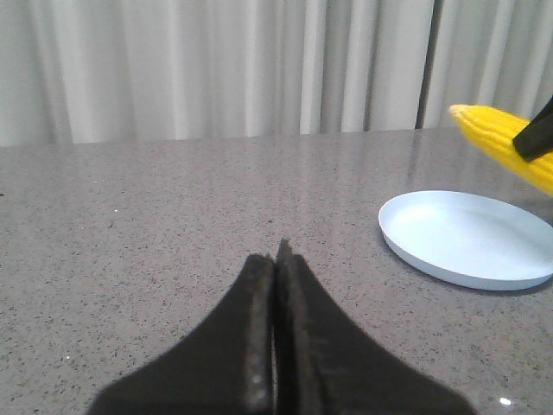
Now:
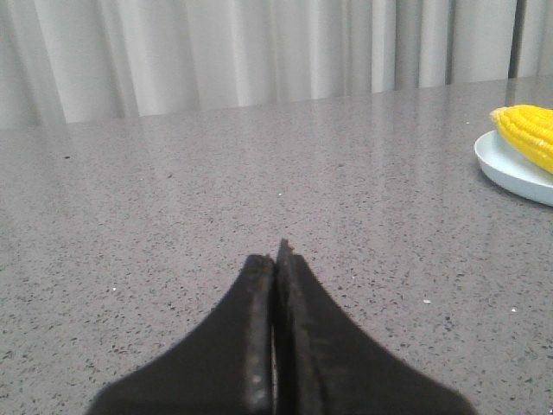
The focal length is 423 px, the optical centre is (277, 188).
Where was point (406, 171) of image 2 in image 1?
[324, 230]
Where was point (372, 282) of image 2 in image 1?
hidden
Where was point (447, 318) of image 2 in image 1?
hidden
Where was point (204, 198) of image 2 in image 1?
[145, 252]
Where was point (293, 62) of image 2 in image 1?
[229, 100]
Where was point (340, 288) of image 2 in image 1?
hidden
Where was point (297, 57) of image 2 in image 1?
[233, 96]
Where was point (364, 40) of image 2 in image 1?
[295, 86]
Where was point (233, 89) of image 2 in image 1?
[170, 121]
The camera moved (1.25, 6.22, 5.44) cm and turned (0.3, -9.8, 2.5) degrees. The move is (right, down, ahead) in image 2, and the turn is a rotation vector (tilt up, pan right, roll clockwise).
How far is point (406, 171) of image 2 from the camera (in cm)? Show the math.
Same point in image 1: (324, 230)
Lens distortion: small
With the camera's turn undone = (324, 230) rotated by (-0.3, 9.8, -2.5) degrees = (401, 230)
Parallax in y = 230 - 171 = 59 px
Pixels from centre = 230 - 188 = 42 px
Depth = (focal length * move down - pixels from centre * move ahead) / parallax = (423 * 6.22 - 42 * 5.44) / 59 = (2631.06 - 228.48) / 59 = 2402.58 / 59 = 40.7 cm
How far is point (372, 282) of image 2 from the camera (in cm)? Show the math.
Same point in image 1: hidden, so can't triangulate
Depth ~ 25.7 cm
